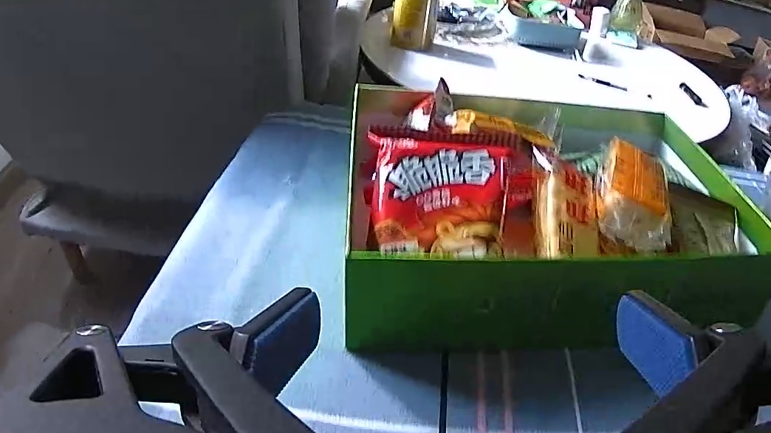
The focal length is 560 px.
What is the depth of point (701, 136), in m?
0.881
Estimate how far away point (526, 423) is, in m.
0.259
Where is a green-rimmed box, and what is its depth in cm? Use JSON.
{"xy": [401, 302], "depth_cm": 27.1}
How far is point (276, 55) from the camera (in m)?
0.552
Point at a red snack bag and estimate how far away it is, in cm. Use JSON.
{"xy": [438, 192], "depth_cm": 30.7}
